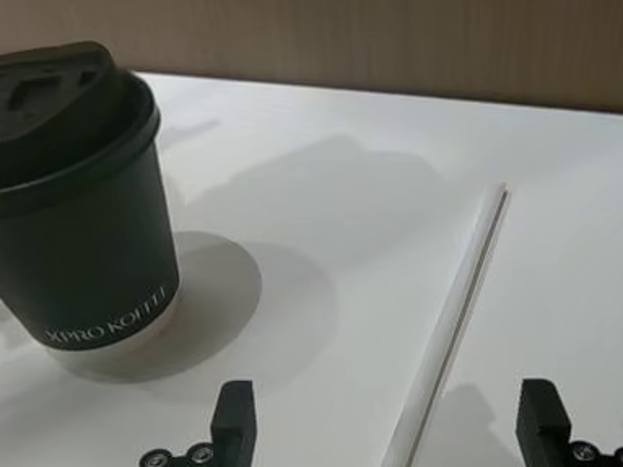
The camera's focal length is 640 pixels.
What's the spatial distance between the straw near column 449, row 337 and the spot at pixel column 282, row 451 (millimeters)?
approximately 82 mm
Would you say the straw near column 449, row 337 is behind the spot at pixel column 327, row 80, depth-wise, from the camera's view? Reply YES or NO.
NO
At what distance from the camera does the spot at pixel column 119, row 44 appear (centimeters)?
approximately 48.3 cm
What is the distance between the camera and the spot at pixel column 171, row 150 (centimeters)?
approximately 39.5 cm
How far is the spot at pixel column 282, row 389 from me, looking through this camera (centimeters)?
approximately 24.6 cm
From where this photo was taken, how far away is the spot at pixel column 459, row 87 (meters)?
approximately 0.403 m
